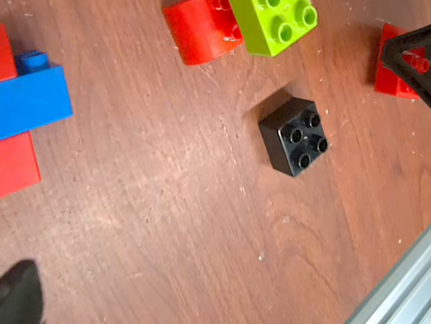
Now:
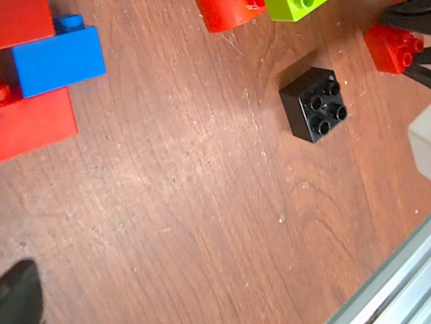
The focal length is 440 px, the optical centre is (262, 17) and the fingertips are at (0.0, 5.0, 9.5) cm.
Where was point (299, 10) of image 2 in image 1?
[277, 44]
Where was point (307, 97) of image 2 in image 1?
[287, 129]
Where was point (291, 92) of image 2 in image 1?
[270, 124]
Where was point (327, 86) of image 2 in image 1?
[308, 117]
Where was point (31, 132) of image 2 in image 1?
out of view
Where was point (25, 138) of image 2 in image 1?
out of view
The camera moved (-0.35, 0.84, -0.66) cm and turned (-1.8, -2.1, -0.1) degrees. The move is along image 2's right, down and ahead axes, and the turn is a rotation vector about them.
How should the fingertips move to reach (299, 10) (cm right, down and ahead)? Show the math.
In image 1: (277, 44)
Lens distortion: small, but non-square pixels can throw off triangulation
Depth by eye ~ 20.7 cm
Right of the camera = (x - centre x) * depth / focal length = (299 - 262) * 20.7 / 440 = 1.7 cm
Down from the camera = (y - centre y) * depth / focal length = (10 - 17) * 20.7 / 440 = -0.3 cm
From the fingertips = (right, down, depth) - fingertips = (1.7, -0.3, 20.7) - (0.0, 5.0, 9.5) = (1.7, -5.3, 11.2) cm
Would closing now pinch that exact spot? no
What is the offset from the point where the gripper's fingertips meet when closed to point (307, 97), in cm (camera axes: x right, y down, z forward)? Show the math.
In image 1: (287, 129)
Lens distortion: small, but non-square pixels can throw off triangulation
Depth by eye ~ 26.5 cm
Right of the camera ~ 2.7 cm
Down from the camera ~ 4.5 cm
From the fingertips = (right, down, depth) - fingertips = (2.7, 4.5, 26.5) - (0.0, 5.0, 9.5) = (2.7, -0.5, 17.0) cm
Would closing now pinch that exact spot? no
